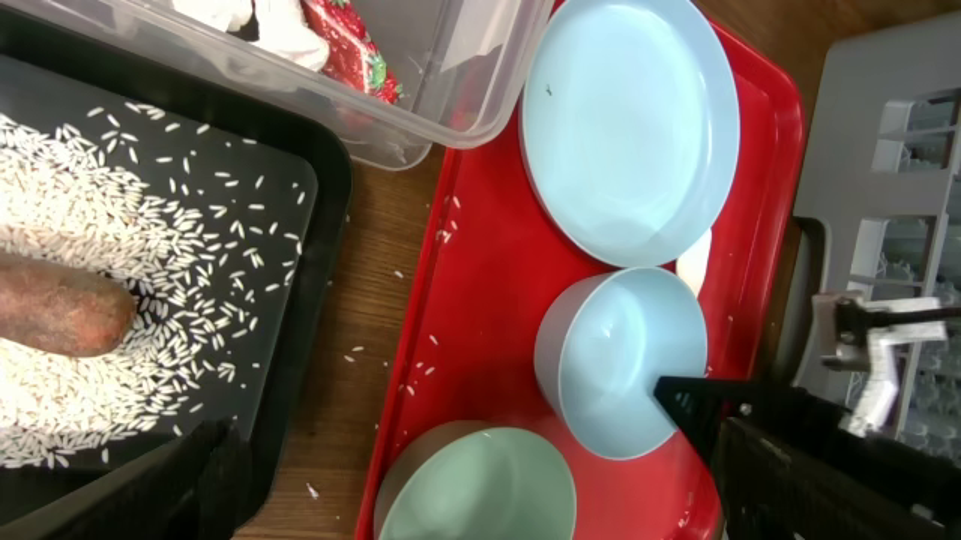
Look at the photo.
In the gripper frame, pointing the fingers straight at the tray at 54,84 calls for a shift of 7 inches to the left and 2 inches up.
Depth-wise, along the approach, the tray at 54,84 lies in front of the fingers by 6 inches.
